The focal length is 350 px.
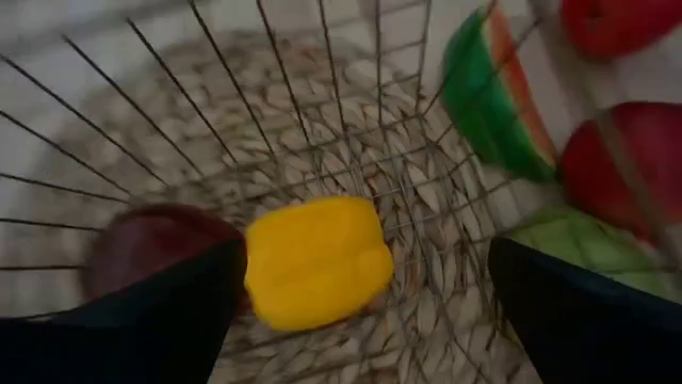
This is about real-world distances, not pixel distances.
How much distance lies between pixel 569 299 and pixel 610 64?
29.3cm

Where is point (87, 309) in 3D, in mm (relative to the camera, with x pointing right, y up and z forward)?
(-46, -21, 61)

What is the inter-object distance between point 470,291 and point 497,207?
0.06 metres

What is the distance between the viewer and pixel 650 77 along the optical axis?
274mm

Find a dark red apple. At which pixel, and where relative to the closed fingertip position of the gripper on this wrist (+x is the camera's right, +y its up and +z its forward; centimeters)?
(144, 249), offset (-12.1, -1.1, 8.2)

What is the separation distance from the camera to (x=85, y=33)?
31.6 cm

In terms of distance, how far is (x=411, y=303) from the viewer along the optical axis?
237 millimetres

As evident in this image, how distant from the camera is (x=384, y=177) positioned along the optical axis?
0.26 m

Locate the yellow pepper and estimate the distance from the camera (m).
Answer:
[318,259], 0.186 m

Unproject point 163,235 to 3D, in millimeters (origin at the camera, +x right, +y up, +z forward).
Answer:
(-102, -23, 195)

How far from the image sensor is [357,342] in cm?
23.1

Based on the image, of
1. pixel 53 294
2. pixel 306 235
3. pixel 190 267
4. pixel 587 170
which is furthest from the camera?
pixel 53 294

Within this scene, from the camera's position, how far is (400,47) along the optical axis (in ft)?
0.95

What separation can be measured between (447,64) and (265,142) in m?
0.15

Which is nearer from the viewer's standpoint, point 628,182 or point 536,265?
point 536,265

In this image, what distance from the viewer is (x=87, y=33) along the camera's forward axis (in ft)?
1.04

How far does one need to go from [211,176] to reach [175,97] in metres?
0.08

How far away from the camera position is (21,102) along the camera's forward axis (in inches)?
11.78
